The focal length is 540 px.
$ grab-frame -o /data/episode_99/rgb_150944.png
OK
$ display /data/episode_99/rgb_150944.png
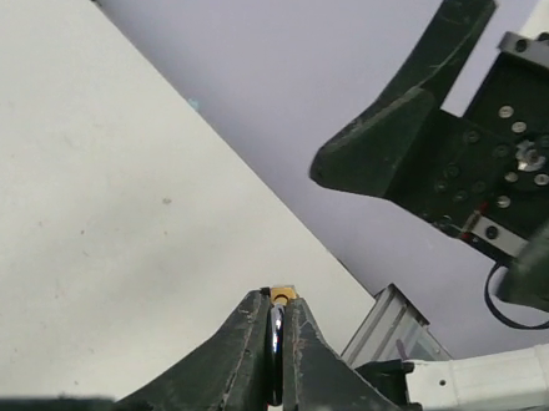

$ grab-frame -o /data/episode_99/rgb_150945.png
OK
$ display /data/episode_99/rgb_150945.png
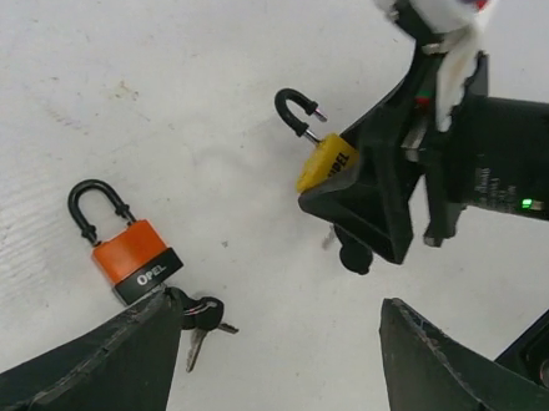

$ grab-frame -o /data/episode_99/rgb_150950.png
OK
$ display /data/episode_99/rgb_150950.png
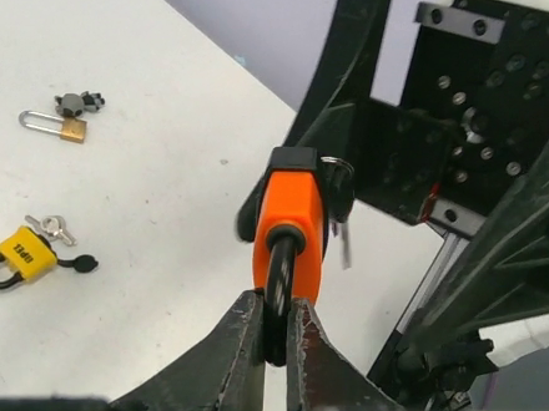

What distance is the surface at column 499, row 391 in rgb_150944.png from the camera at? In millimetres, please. 506
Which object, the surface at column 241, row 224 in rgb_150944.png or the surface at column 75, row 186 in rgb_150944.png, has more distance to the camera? surface at column 241, row 224 in rgb_150944.png
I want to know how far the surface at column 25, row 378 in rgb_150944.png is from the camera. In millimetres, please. 505
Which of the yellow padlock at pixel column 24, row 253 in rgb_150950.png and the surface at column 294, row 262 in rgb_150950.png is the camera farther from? yellow padlock at pixel column 24, row 253 in rgb_150950.png
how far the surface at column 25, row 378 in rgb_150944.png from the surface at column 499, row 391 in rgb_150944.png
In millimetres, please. 455
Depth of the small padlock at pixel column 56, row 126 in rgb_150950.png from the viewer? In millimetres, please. 661
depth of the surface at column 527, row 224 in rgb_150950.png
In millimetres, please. 167
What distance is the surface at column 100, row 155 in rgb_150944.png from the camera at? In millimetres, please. 717
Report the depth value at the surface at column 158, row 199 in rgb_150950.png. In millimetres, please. 666
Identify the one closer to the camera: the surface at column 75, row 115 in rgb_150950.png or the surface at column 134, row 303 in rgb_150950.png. surface at column 134, row 303 in rgb_150950.png
